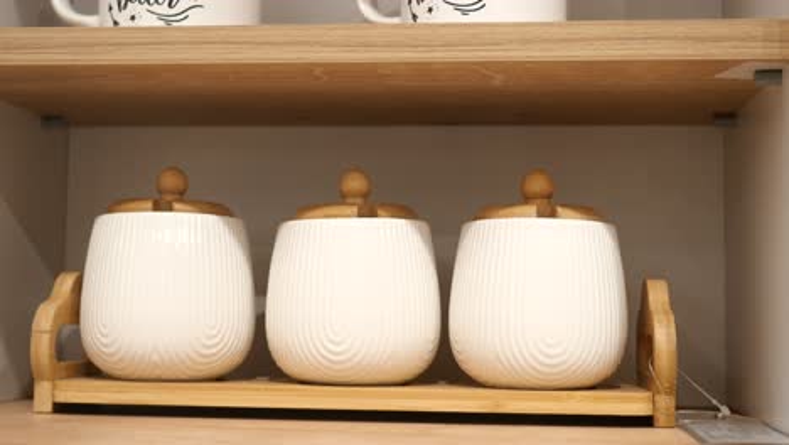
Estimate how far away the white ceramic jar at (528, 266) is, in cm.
81.2
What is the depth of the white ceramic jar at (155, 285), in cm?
84.8
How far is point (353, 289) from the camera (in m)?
0.827
